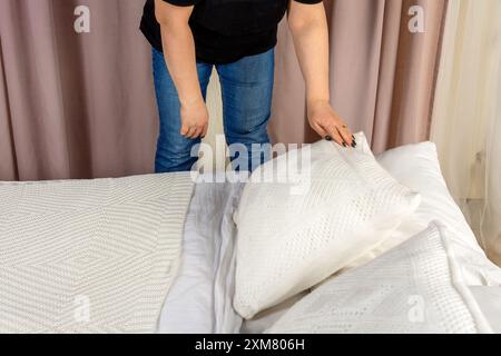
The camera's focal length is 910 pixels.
Operator: Please work out how wide the blue jeans is. (in meters)
Robot: 0.4 m
Operator: Distance from the blue jeans at (235,109) to the white pillow at (392,295)? (in meters)
Robot: 1.3 m
Operator: how far away is the white pillow at (392,295) from the camera in this shot
(in meters)
Robot: 1.9 m
